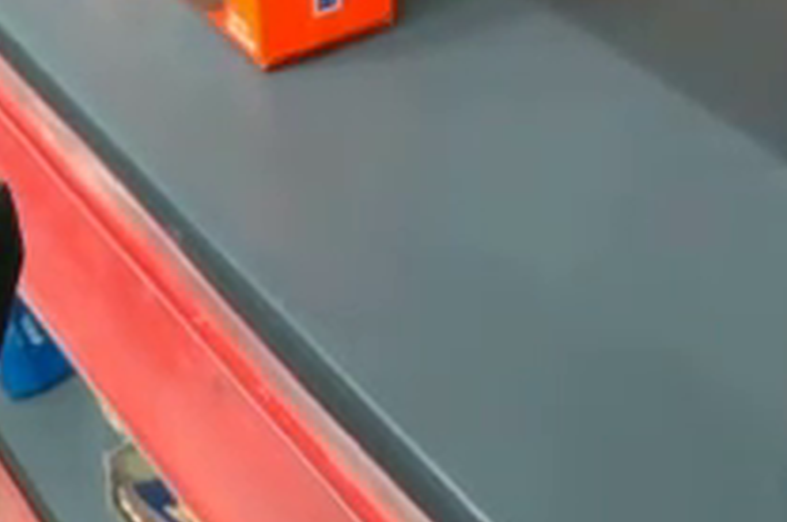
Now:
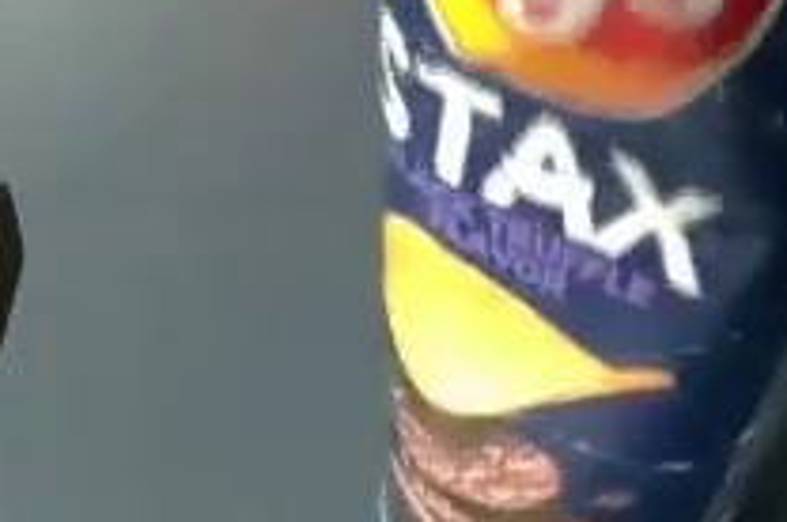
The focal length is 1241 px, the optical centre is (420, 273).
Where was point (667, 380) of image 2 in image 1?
out of view
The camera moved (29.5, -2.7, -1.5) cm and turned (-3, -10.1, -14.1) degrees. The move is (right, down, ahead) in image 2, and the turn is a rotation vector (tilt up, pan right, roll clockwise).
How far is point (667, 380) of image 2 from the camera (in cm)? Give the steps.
In image 1: out of view, so can't triangulate
Depth by eye ≈ 17.0 cm
